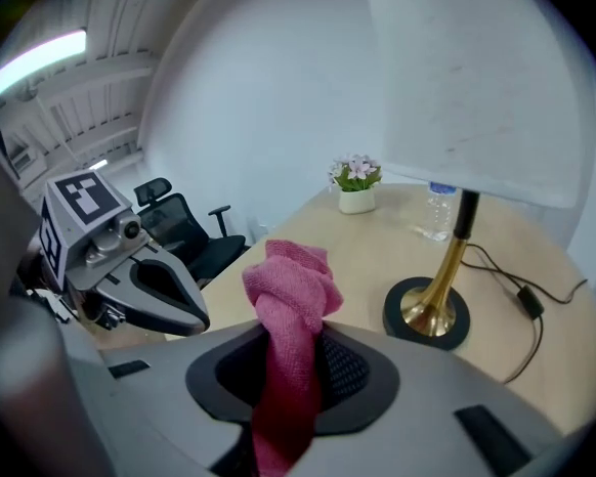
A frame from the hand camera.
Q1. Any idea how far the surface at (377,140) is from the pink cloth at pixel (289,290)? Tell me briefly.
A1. Roughly 87.9 cm in a straight line.

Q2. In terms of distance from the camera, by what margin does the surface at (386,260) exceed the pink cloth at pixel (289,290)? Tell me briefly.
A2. Roughly 21.8 cm farther from the camera.

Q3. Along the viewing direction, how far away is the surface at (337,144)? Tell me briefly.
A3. Approximately 77.6 cm.

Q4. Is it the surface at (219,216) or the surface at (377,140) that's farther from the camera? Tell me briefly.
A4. The surface at (219,216) is more distant.

